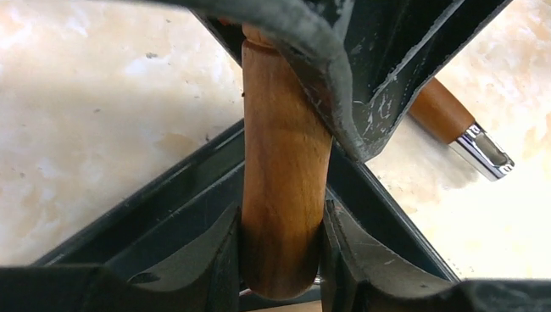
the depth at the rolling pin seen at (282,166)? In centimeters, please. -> approximately 10.3 centimetres
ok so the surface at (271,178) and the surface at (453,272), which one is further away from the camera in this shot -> the surface at (453,272)
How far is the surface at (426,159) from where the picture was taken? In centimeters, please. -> approximately 23.2 centimetres
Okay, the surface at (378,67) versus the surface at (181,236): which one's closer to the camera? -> the surface at (378,67)
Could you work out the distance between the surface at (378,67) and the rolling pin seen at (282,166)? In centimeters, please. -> approximately 3.8 centimetres
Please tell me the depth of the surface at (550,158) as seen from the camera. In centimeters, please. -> approximately 25.0 centimetres
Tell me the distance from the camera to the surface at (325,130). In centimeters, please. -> approximately 10.2 centimetres
